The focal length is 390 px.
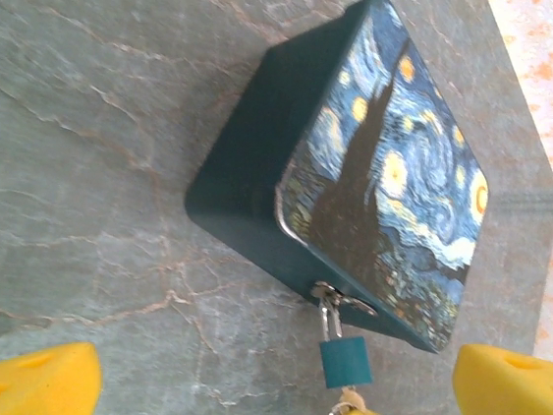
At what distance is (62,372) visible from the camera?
0.08 metres

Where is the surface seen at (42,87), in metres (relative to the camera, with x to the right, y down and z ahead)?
(-0.094, -0.049, 0.155)

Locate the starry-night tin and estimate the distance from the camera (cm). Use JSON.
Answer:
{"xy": [355, 178], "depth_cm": 17.1}

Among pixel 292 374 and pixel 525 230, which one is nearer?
pixel 292 374

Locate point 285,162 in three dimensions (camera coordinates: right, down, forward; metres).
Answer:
(0.003, -0.017, 0.149)

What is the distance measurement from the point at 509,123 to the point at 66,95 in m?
0.55

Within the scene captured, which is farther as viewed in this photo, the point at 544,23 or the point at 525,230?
the point at 525,230

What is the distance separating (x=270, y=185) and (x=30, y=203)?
9.6 cm

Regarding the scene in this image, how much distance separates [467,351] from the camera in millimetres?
89

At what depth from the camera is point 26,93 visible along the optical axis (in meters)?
0.15

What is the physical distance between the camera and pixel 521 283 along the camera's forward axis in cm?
57.8

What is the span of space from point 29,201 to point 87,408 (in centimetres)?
9.7

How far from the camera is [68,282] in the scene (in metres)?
0.16

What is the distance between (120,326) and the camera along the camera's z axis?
0.18m

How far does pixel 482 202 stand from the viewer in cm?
26.9

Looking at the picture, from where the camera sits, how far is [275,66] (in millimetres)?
212

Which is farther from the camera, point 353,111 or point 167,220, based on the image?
point 167,220

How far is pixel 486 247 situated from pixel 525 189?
6.66 inches
